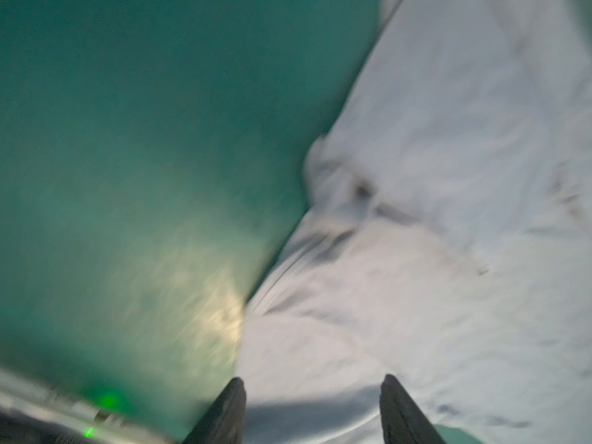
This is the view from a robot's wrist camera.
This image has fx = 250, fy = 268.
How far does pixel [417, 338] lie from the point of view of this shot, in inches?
Close to 9.1 in.

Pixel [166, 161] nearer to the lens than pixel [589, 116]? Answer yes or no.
yes

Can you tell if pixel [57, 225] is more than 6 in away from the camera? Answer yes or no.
yes

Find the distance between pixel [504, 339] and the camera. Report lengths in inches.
Close to 9.8 in.

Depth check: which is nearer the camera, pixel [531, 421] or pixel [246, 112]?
The nearer one is pixel [246, 112].

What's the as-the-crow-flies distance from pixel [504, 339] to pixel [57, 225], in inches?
roughly 16.3 in

